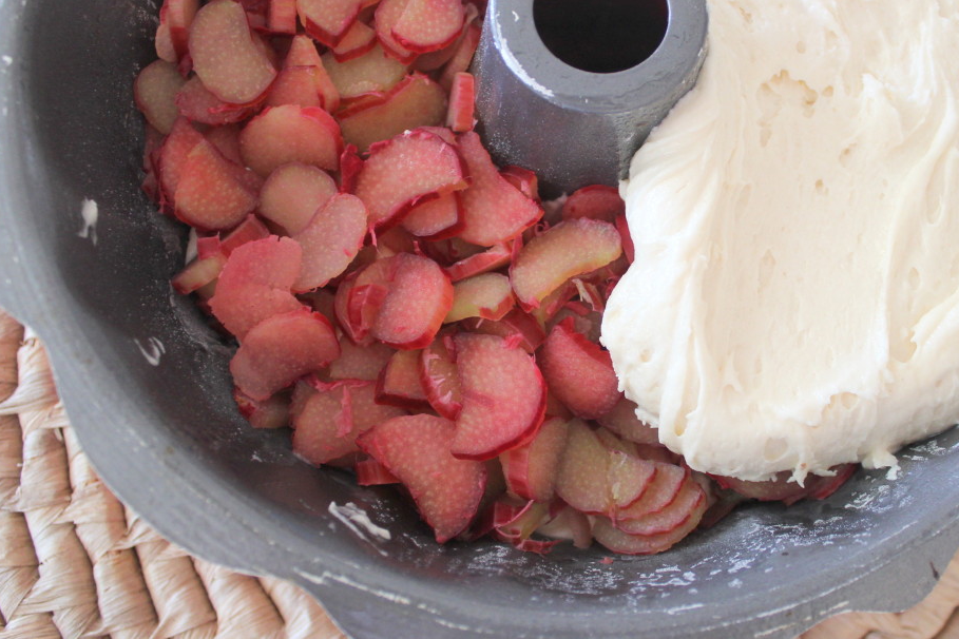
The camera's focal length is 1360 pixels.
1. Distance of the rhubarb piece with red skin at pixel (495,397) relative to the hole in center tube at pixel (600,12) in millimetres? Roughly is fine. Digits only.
92
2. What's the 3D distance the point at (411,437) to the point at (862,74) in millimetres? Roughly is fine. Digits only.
125
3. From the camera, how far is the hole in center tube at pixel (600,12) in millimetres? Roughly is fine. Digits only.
308
